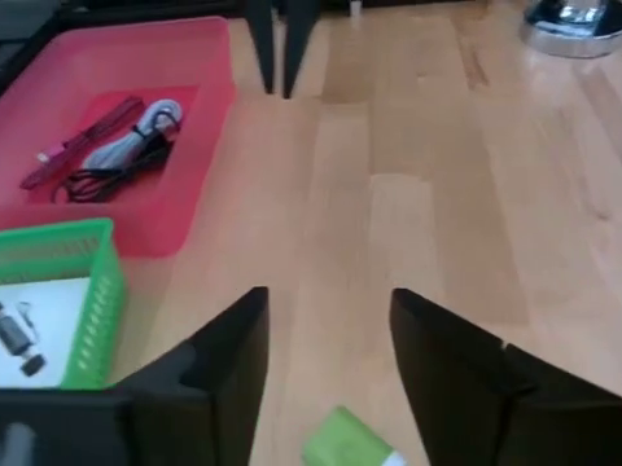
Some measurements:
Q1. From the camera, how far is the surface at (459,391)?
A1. 2.8 inches

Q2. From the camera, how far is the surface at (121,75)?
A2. 17.8 inches

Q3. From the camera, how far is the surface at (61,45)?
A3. 16.5 inches

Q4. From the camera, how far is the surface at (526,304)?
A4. 10.5 inches

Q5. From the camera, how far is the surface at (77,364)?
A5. 8.1 inches

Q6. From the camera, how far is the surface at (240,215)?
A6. 13.0 inches

